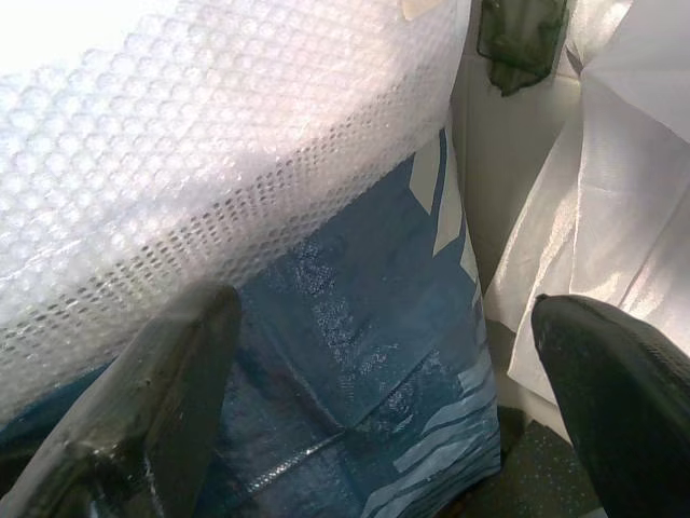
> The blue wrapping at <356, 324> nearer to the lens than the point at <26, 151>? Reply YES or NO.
NO
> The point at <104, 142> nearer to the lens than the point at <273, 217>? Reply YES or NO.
YES
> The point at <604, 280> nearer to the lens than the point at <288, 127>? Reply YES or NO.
NO
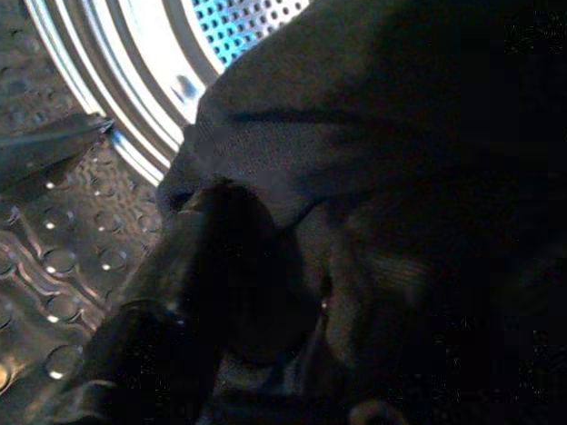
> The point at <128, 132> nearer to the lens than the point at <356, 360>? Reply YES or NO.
NO
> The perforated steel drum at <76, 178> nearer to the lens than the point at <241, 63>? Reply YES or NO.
NO
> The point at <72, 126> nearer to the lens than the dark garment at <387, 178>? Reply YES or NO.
NO
